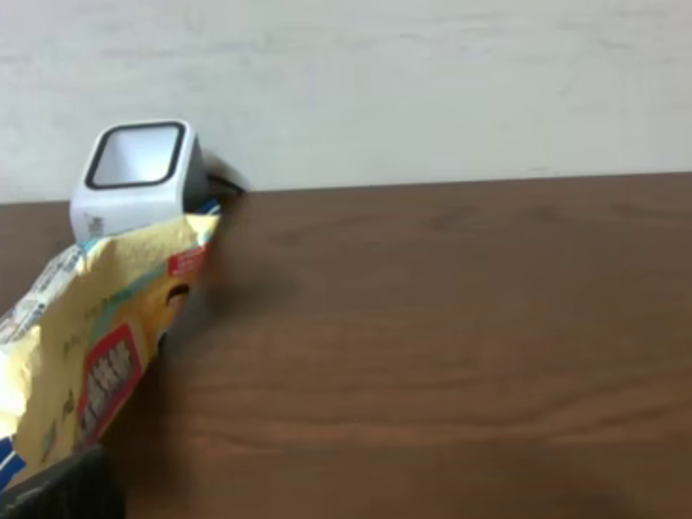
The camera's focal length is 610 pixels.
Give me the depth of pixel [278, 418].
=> 13.7 inches
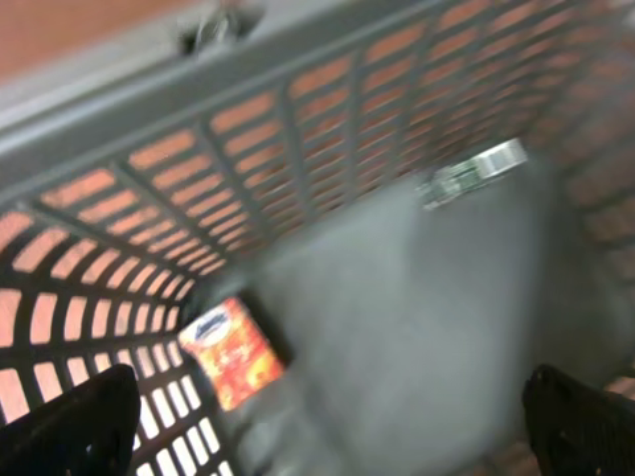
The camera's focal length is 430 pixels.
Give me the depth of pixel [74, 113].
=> 5.6 inches
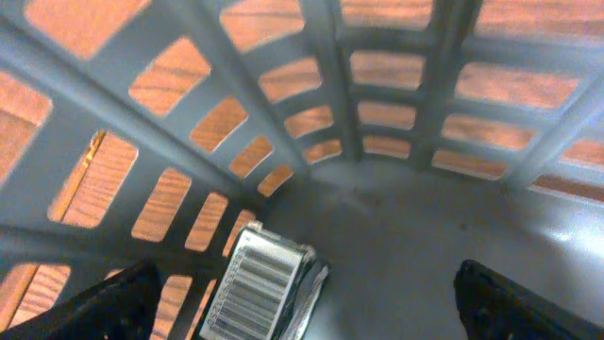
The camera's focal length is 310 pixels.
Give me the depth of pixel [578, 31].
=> 7.5 inches
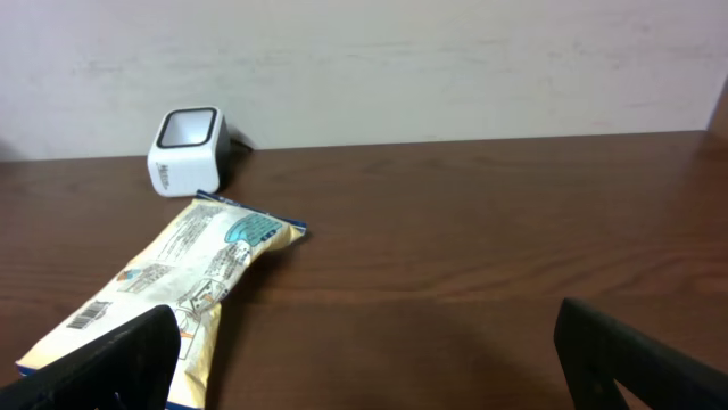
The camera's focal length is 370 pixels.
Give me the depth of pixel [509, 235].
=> 15.3 inches
